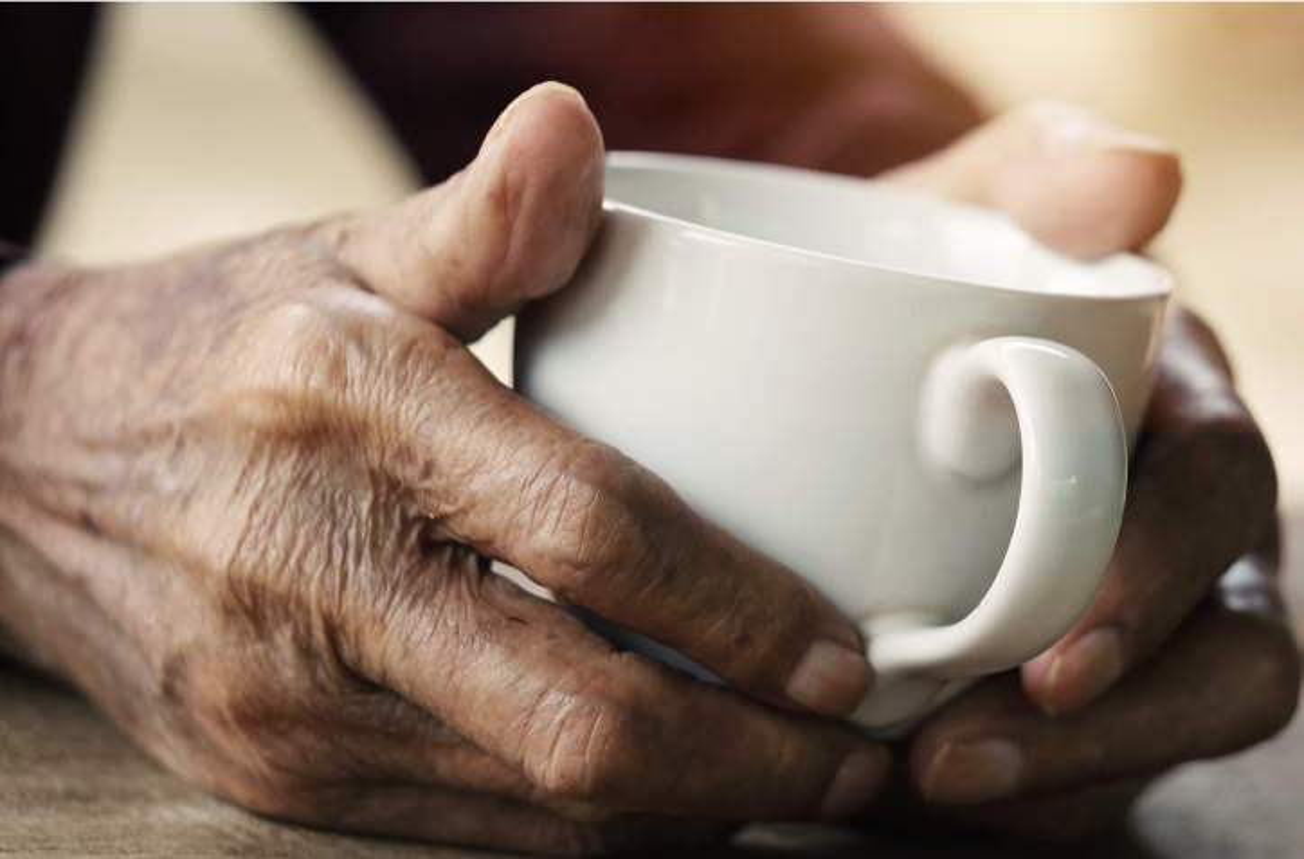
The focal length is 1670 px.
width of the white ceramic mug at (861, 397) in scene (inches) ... 3.5
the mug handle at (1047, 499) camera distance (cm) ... 23.2
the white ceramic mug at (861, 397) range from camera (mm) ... 240
